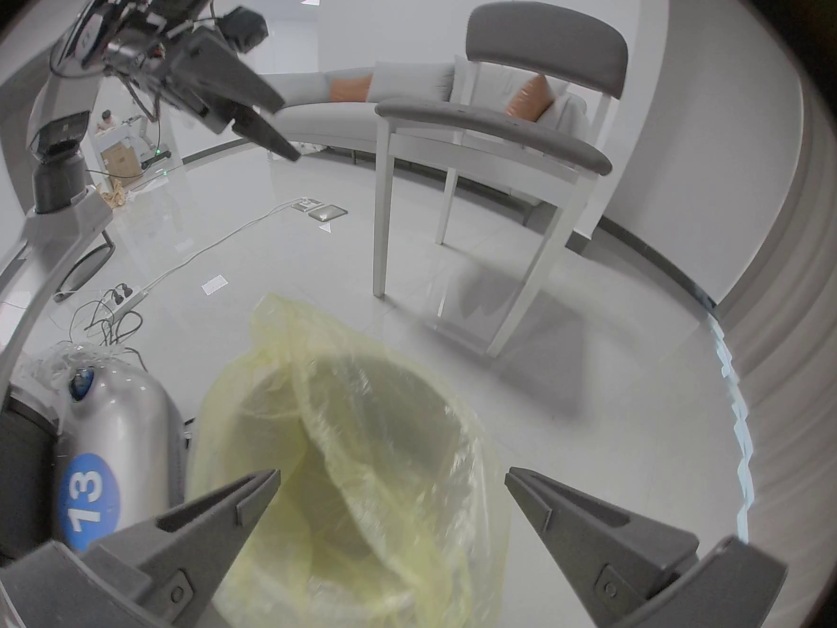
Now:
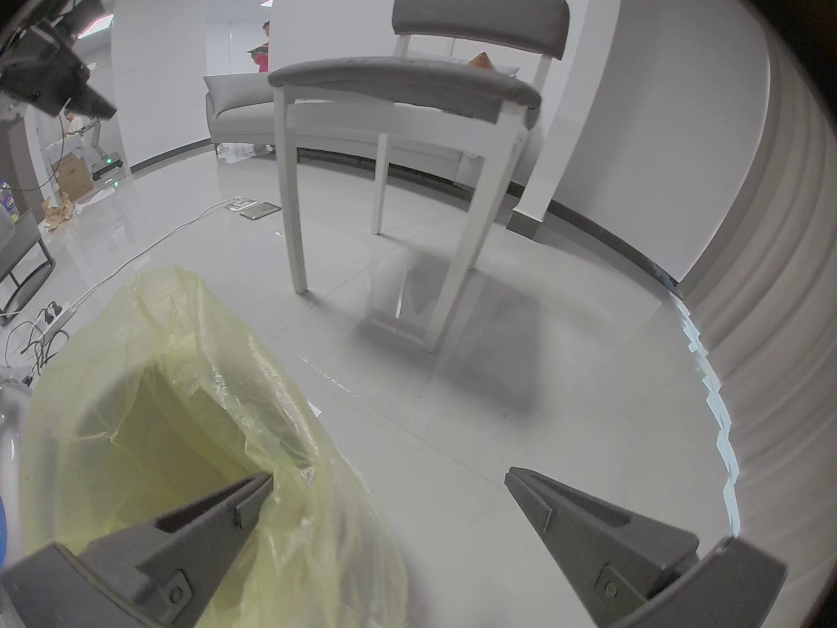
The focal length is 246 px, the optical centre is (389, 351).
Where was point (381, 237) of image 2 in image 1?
[444, 246]
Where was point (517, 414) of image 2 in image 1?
[562, 417]
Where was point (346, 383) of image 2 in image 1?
hidden
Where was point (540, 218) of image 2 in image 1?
[589, 235]
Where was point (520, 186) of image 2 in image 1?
hidden
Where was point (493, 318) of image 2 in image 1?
[545, 331]
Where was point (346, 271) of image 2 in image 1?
[416, 279]
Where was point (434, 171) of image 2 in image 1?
[490, 183]
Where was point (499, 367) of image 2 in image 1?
[549, 376]
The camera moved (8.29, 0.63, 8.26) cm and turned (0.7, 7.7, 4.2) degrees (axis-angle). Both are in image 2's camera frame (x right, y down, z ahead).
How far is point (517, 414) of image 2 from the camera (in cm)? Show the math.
Match in image 1: (562, 417)
Lens distortion: too large to triangulate
Estimated depth: about 42.9 cm
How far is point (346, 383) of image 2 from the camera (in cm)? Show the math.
Match in image 1: hidden, so can't triangulate
Estimated depth: about 43.1 cm
